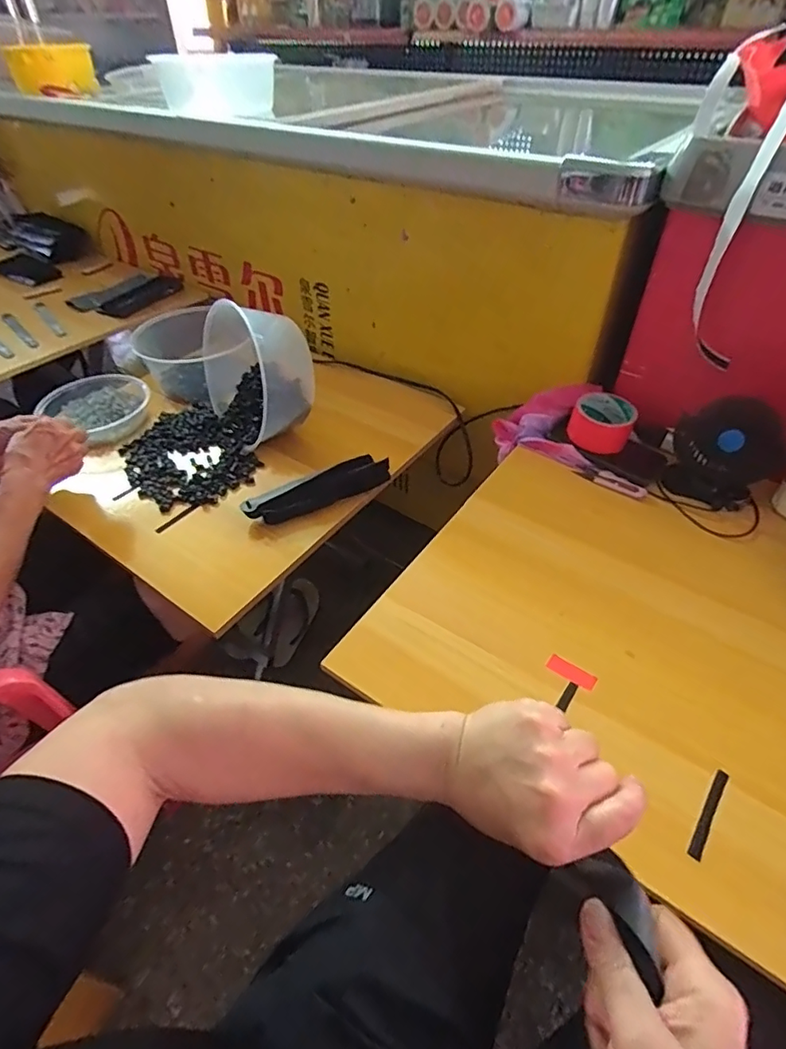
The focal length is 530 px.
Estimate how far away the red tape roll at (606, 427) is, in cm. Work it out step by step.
Edge pixels: (568, 420), (637, 419)
True size ≈ 10.2 cm
Apparent size = √((637 - 568)² + (420 - 419)²) = 69 px
Depth = focal length · true size / apparent size = 530 · 10.2 / 69 = 78.3 cm
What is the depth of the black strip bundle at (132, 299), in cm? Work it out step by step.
Edge pixels: (80, 312), (177, 277)
True size ≈ 24.7 cm
Apparent size = √((177 - 80)² + (312 - 277)²) = 103 px
Depth = focal length · true size / apparent size = 530 · 24.7 / 103 = 127.1 cm
